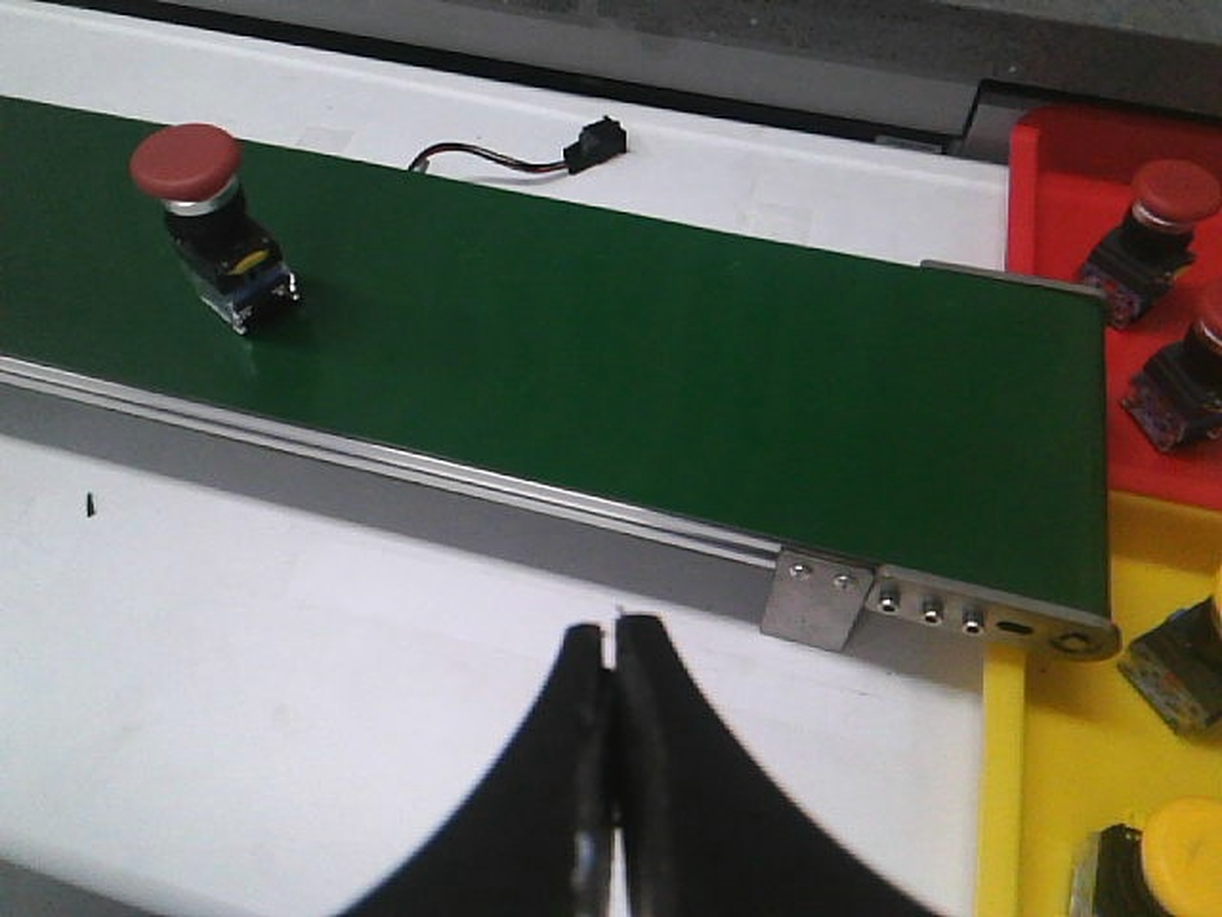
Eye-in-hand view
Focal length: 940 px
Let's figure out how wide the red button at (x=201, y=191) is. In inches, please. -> That'd be about 1.5 in.
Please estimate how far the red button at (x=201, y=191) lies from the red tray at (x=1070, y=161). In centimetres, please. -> ~45.5 cm
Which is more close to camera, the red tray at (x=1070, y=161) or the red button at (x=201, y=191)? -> the red button
